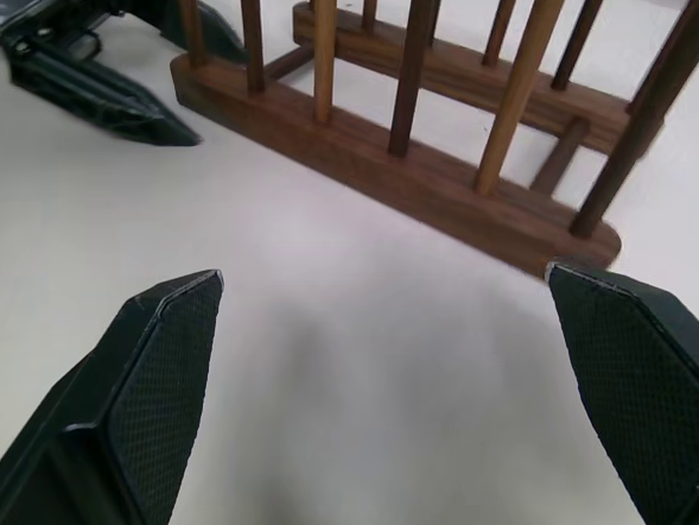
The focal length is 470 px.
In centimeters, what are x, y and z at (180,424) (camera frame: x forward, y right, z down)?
(7.7, -2.8, 2.7)

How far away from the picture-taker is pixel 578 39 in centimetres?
21.8

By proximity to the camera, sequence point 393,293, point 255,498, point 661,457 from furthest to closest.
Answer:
point 393,293
point 255,498
point 661,457

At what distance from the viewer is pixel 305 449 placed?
0.127 meters

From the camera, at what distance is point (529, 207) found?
172 millimetres

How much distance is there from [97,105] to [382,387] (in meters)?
0.171

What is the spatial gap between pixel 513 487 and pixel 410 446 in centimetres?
2.8

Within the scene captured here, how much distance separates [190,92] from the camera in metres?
0.226

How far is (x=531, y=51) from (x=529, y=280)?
0.078 m

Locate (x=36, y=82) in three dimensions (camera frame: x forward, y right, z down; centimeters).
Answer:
(19.7, -13.6, -7.8)

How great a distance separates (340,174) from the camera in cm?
20.2

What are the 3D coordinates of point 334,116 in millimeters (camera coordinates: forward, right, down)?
(204, -7, -63)

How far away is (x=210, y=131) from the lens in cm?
22.8

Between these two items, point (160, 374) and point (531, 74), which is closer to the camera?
point (160, 374)

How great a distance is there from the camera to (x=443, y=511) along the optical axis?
0.117 meters

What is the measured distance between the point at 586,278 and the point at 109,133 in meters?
0.216

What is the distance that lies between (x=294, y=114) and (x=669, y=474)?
0.180m

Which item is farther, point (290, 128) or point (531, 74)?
point (290, 128)

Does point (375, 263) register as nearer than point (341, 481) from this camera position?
No

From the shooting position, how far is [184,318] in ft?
0.262

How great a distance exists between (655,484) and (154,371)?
75 mm

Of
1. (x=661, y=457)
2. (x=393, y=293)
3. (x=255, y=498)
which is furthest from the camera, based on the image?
(x=393, y=293)

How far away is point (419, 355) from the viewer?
0.484 ft
